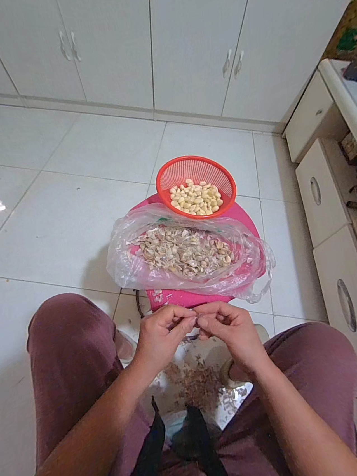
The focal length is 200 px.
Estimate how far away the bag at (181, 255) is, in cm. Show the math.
Edges: (108, 244), (271, 280)
Actual span ≈ 31.8 cm
Span in pixels = √((271 - 108)² + (280 - 244)²) = 167 px
Distance from the camera = focal length × actual span / span in pixels = 200 × 31.8 / 167 = 38.1 cm
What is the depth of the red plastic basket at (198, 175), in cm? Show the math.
Edges: (155, 186), (236, 186)
Actual span ≈ 18.0 cm
Span in pixels = 236 - 155 = 81 px
Distance from the camera = focal length × actual span / span in pixels = 200 × 18.0 / 81 = 44.4 cm
